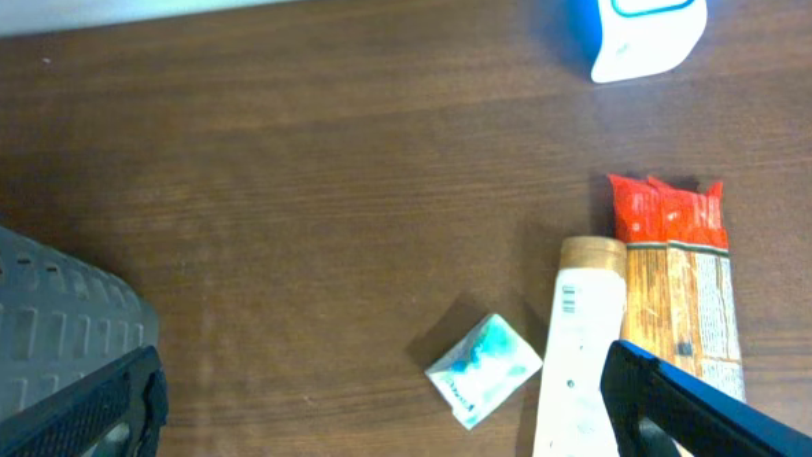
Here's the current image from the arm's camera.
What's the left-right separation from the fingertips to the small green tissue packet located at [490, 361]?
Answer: right by 3.1 in
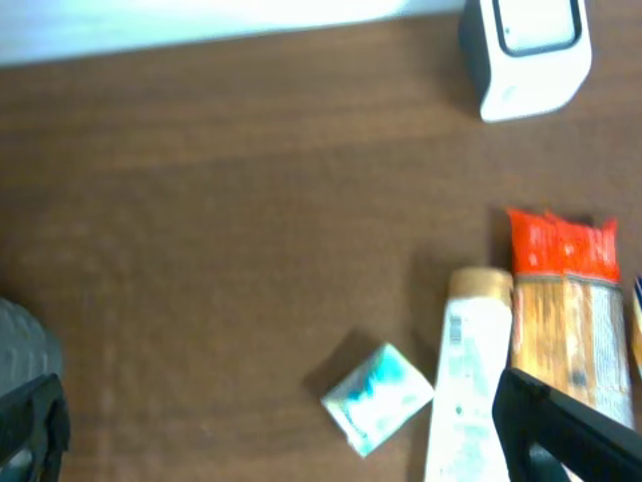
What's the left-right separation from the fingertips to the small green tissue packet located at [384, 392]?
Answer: right by 3.1 in
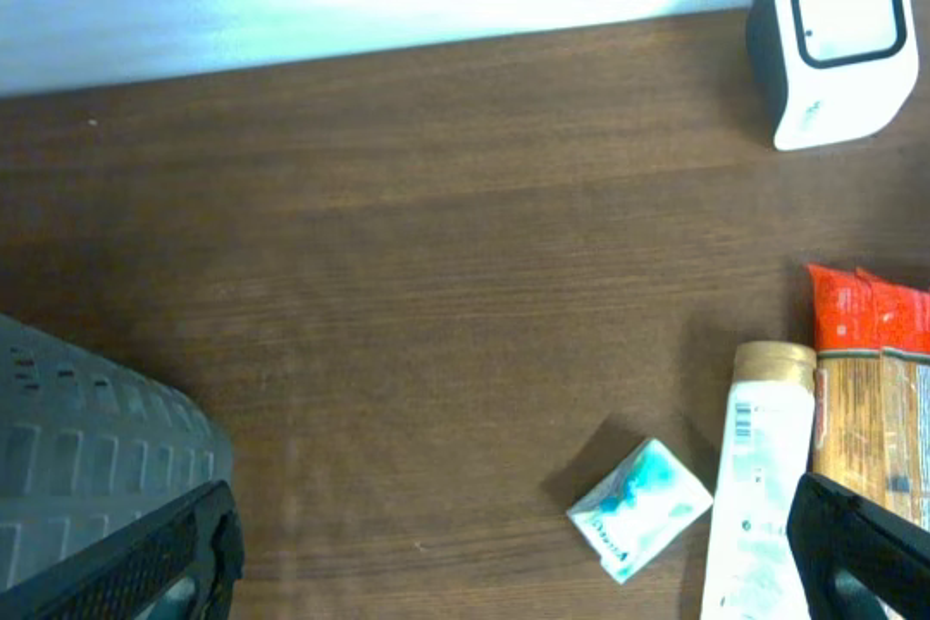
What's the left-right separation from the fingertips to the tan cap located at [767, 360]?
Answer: right by 6.1 in
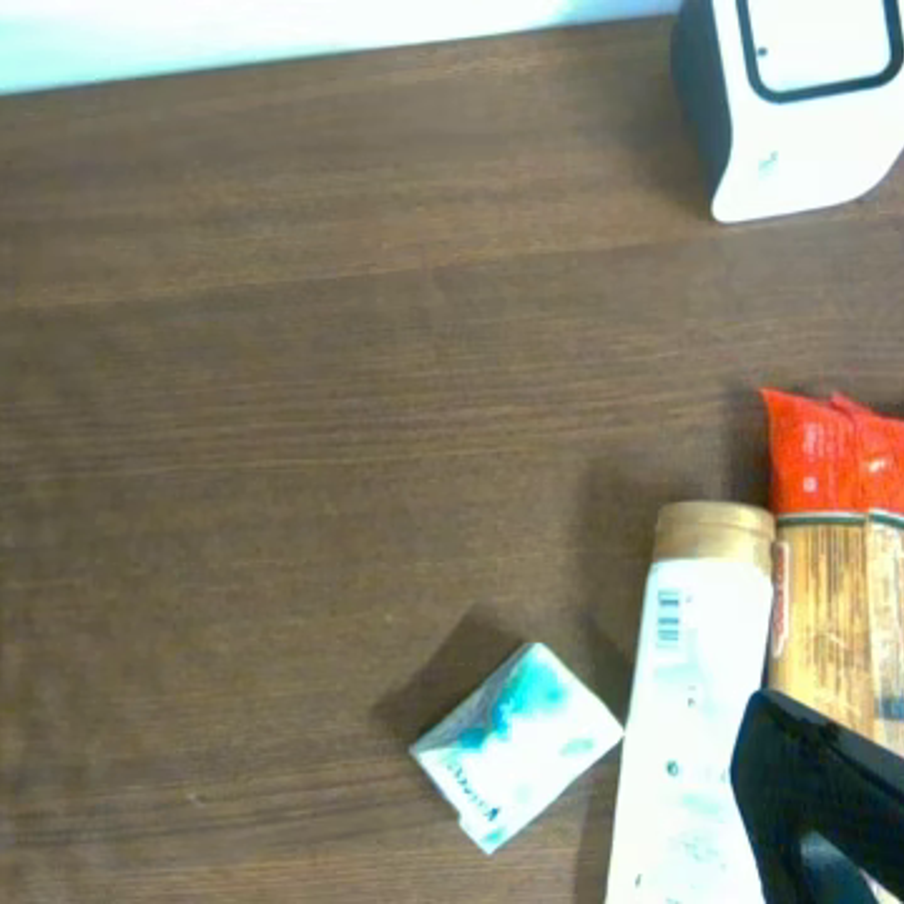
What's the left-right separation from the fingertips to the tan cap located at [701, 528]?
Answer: right by 6.1 in
